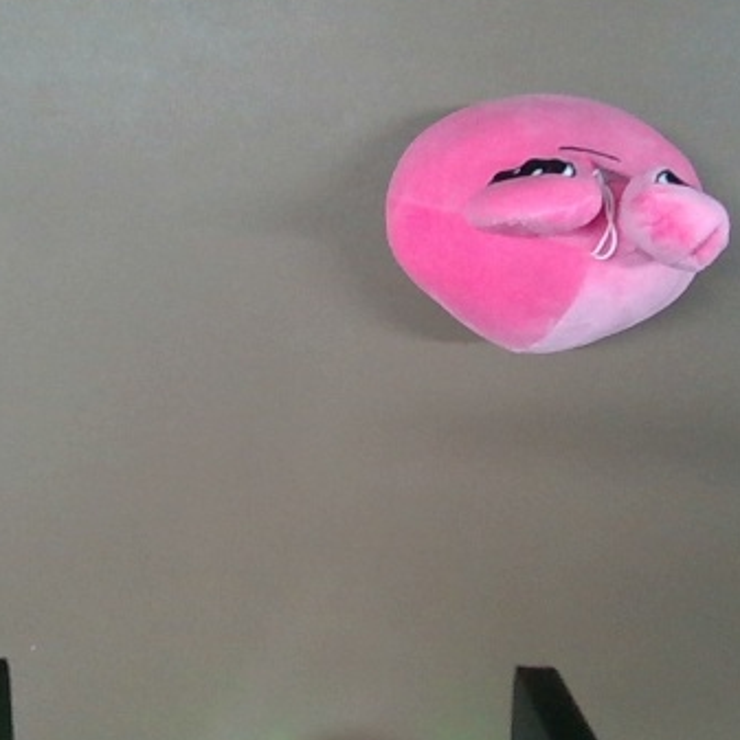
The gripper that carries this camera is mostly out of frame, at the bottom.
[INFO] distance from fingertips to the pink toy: 28.5 centimeters
